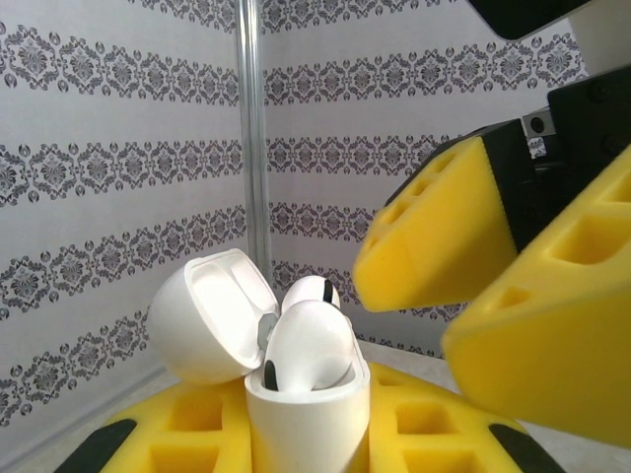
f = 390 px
Seen from the camera, of pixel (x=188, y=161) and pixel (x=612, y=295) the further one is pixel (x=188, y=161).
The photo places the case at (x=305, y=420) at a depth of 5.7 cm.
Seen from the camera, pixel (x=431, y=349) lies at a depth of 73.7 cm.
In this image, the depth of pixel (x=616, y=163) is roughly 6.8 cm.
Pixel (x=309, y=121) lies at roughly 75.4 cm from the camera.
Looking through the camera, pixel (x=250, y=97) is about 78.4 cm away.
From the look of it, pixel (x=99, y=335) is 57.2 cm from the camera.
